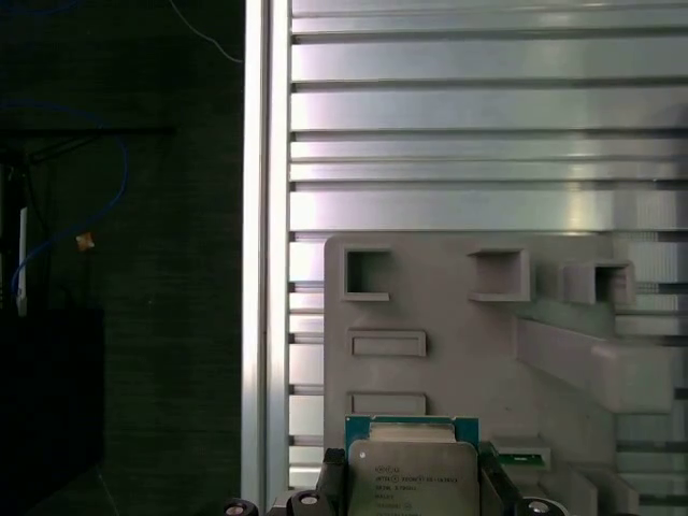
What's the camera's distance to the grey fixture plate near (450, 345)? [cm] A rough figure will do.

32

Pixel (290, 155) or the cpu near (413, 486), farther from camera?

pixel (290, 155)

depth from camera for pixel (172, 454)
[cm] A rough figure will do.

116

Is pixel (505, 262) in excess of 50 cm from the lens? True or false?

false

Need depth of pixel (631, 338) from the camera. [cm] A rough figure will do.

32

